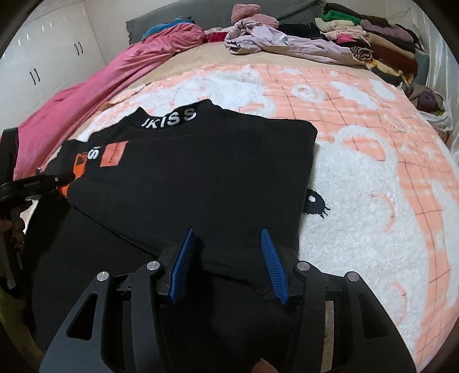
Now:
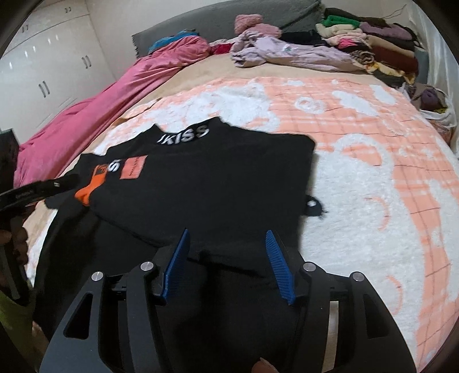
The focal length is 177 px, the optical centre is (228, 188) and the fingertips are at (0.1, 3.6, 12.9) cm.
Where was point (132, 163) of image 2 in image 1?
[112, 149]
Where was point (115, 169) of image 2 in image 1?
[95, 156]
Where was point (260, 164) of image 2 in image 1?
[256, 151]
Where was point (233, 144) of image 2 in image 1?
[225, 128]
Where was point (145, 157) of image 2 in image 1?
[126, 142]
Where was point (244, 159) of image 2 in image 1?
[237, 145]
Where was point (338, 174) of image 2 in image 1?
[340, 167]
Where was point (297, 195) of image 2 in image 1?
[297, 188]
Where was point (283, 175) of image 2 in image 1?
[281, 164]
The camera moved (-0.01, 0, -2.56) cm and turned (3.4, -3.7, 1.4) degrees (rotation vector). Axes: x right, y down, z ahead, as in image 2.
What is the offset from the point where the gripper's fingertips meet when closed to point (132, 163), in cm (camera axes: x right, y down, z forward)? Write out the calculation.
In image 1: (112, 149)
Lens distortion: too large to triangulate
Depth ≈ 25.3 cm
Right of the camera ≈ -15.4 cm
Down from the camera ≈ -4.0 cm
Offset = (right, down, depth) - fingertips = (-15.4, -4.0, 25.3) - (0.1, 3.6, 12.9) = (-15.5, -7.6, 12.4) cm
Would the fingertips close on that exact spot? no
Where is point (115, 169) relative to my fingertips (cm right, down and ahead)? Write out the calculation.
In image 1: (95, 156)
Lens distortion: too large to triangulate
Depth ≈ 24.9 cm
Right of the camera ≈ -18.7 cm
Down from the camera ≈ -3.2 cm
Offset = (right, down, depth) - fingertips = (-18.7, -3.2, 24.9) - (0.1, 3.6, 12.9) = (-18.8, -6.8, 12.0) cm
Would the fingertips close on that exact spot? no
